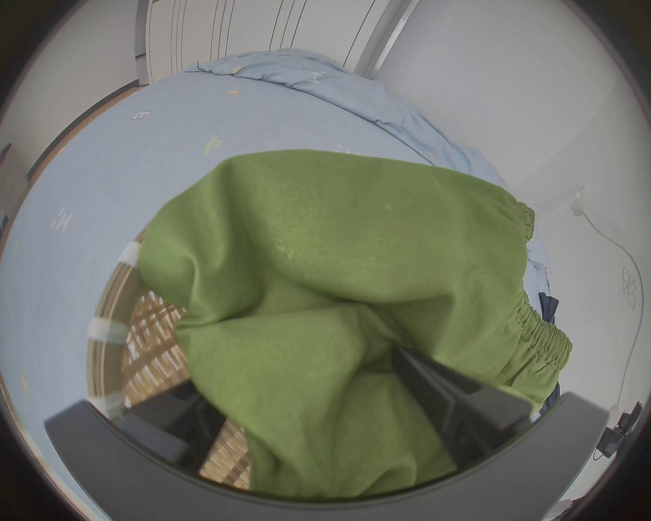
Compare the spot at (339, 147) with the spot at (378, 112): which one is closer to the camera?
the spot at (339, 147)
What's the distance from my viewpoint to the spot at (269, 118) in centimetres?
around 24.6 centimeters
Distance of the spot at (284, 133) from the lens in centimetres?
around 23.6 centimeters
